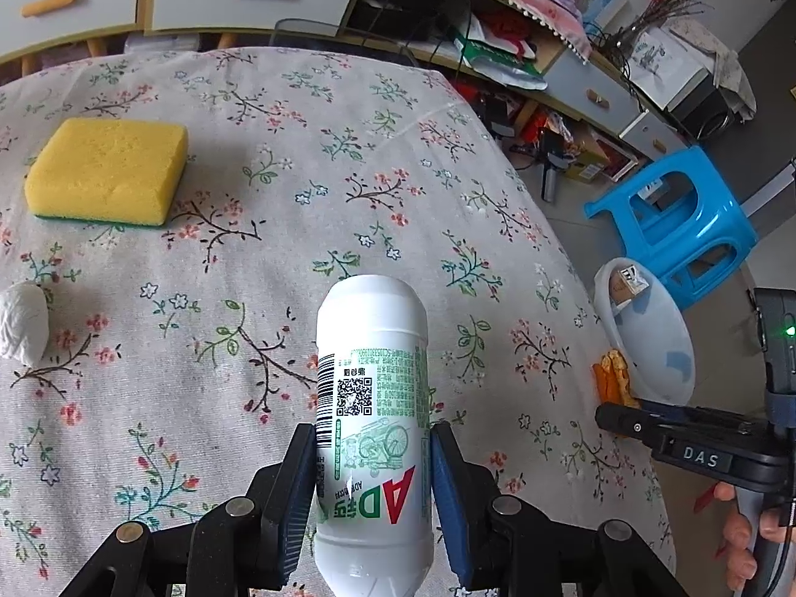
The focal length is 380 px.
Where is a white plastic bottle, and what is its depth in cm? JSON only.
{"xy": [374, 543], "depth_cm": 9.0}
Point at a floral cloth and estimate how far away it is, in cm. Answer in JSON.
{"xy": [173, 380], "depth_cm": 15.4}
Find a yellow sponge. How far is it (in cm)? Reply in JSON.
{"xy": [98, 169], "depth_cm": 14.2}
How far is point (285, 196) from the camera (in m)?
0.22
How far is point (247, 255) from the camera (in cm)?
19.3
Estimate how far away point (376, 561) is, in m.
0.09
